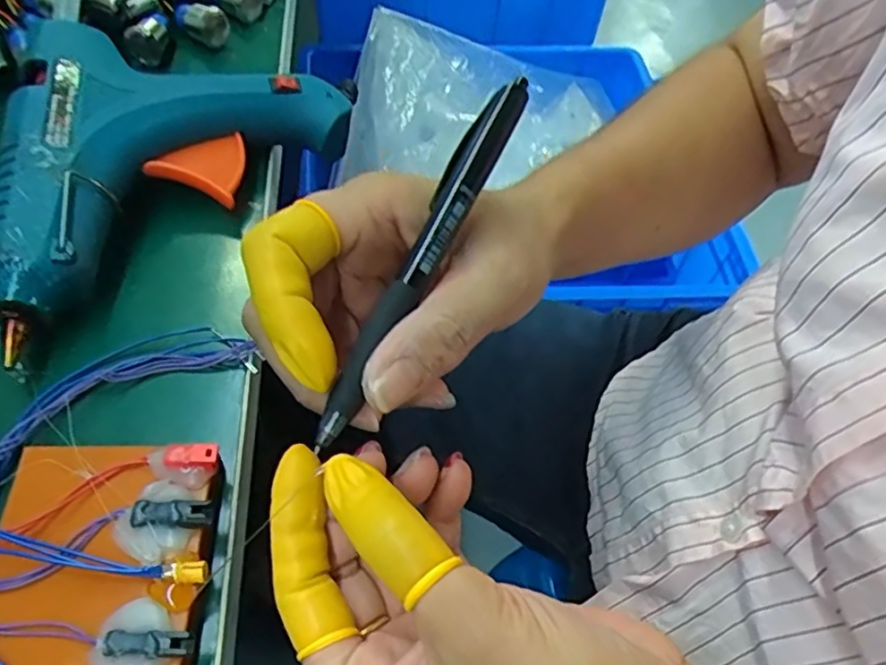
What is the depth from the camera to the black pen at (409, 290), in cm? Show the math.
Edges: (518, 79), (315, 453)
True size across the line of sight: about 13.9 cm
Apparent size = sqrt((518 - 315)^2 + (453 - 79)^2) = 426 px
Focal length: about 650 px
Distance from the camera = focal length * true size / apparent size = 650 * 13.9 / 426 = 21.2 cm
